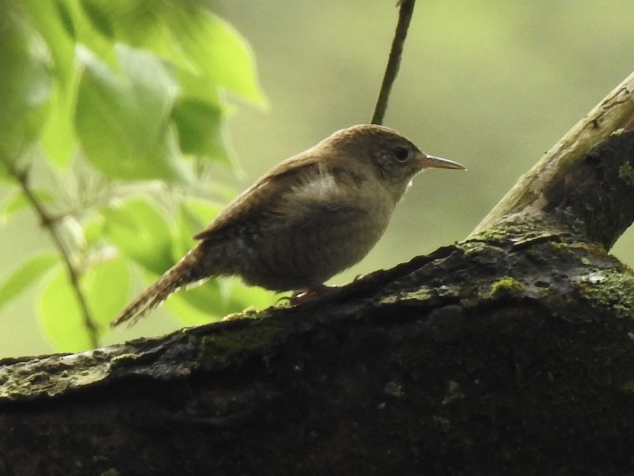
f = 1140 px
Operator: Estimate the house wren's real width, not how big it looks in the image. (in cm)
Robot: 4.0
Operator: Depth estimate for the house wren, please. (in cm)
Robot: 36.9
